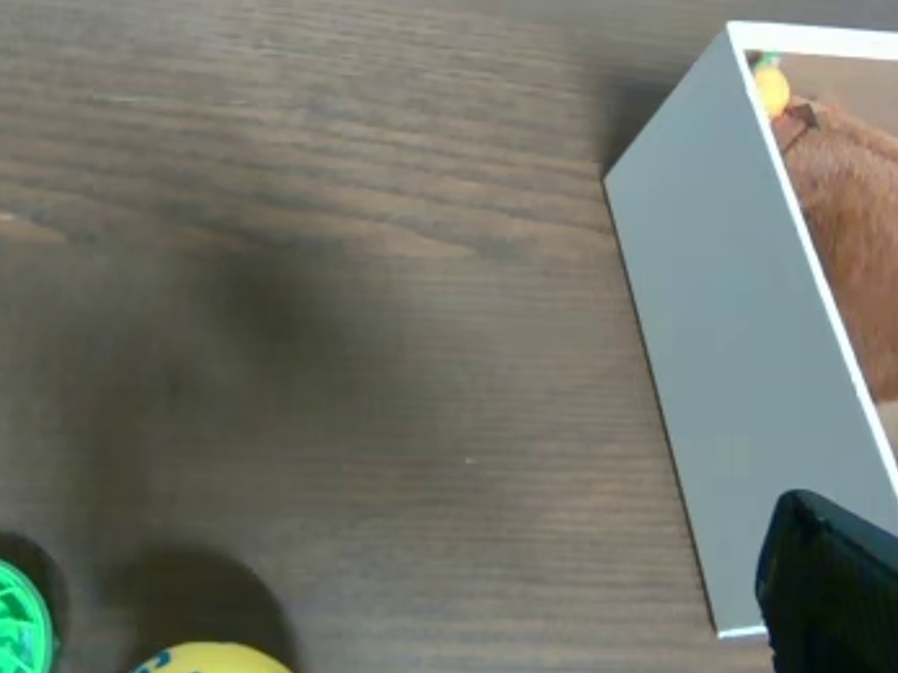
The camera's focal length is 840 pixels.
Q1. How far does the hand need to go straight ahead to be even with the yellow ball at x=769, y=78 (cm)?
A1. About 22.2 cm.

Q2. Quick check: fingertips to the brown plush at x=896, y=229, along the approach axis, how far (cm)?
A2. About 17.8 cm.

Q3. Which way, and how far, should the hand shift sideways to be centered on the yellow ball at x=769, y=78 (cm)?
A3. Right by 15.0 cm.

